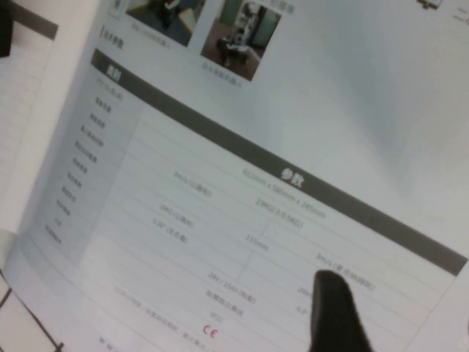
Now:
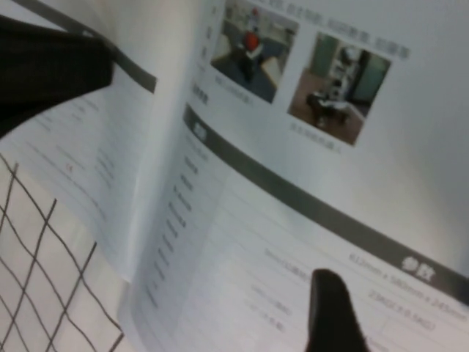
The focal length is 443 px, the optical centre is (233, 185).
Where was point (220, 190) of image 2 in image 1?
[135, 124]
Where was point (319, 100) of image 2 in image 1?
[227, 44]
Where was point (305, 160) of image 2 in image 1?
[213, 94]
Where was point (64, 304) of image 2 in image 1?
out of view
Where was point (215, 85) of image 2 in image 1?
[135, 31]
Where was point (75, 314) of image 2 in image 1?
out of view
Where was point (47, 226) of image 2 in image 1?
out of view
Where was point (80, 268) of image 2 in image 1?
out of view
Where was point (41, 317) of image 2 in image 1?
out of view
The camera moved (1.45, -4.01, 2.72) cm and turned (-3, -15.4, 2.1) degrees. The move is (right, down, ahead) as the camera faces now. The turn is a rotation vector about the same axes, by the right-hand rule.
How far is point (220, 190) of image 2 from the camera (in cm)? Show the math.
In image 1: (135, 124)
Lens distortion: small
Corrected for the turn = (135, 124) rotated by (3, 15.4, -2.1) degrees = (253, 103)
Disparity in y = 103 - 190 = -87 px
Pixels from centre = 103 - 185 = -82 px
Depth = (focal length × move down - pixels from centre × move ahead) / disparity = (443 × (-4.01) - (-82) × 2.72) / (-87) = (-1776.43 - (-223.04)) / (-87) = -1553.39 / (-87) = 17.9 cm
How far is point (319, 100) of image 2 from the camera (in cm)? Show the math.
In image 1: (227, 44)
Lens distortion: small
Corrected for the turn = (227, 44) rotated by (3, 15.4, -2.1) degrees = (344, 11)
Disparity in y = 11 - 100 = -89 px
Pixels from centre = 11 - 185 = -174 px
Depth = (focal length × move down - pixels from centre × move ahead) / disparity = (443 × (-4.01) - (-174) × 2.72) / (-89) = (-1776.43 - (-473.28)) / (-89) = -1303.15 / (-89) = 14.6 cm
